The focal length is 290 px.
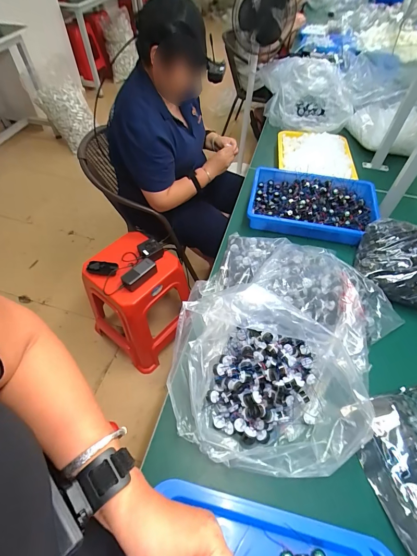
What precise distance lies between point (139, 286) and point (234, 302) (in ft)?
2.003

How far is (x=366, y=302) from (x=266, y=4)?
67.69 inches

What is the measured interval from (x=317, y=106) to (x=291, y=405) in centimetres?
132.4

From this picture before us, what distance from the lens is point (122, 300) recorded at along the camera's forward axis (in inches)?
41.23

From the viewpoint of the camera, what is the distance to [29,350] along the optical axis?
0.291 m

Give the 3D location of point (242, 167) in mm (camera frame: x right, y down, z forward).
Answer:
(302, -990, 2600)

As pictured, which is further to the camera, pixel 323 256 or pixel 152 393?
pixel 152 393

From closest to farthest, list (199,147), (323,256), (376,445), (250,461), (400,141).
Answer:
(250,461) → (376,445) → (323,256) → (400,141) → (199,147)

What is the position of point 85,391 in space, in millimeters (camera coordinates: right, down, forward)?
(-129, 119, 304)

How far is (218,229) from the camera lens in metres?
1.300

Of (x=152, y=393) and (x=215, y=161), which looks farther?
(x=152, y=393)

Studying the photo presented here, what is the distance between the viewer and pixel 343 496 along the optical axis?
51.0cm

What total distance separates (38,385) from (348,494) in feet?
1.784

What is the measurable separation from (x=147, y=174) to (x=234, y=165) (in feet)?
5.501

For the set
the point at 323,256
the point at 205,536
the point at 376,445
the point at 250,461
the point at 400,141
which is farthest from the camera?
the point at 400,141

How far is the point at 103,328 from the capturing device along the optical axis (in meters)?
1.370

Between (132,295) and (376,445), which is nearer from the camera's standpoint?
(376,445)

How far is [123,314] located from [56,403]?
2.783ft

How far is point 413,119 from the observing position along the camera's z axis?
42.57 inches

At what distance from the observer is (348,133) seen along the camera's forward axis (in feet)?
3.925

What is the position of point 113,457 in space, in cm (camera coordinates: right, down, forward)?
(-8.8, 16.7, 27.0)

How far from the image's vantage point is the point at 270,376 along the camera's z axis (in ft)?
1.693

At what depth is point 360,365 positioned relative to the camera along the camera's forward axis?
545 mm
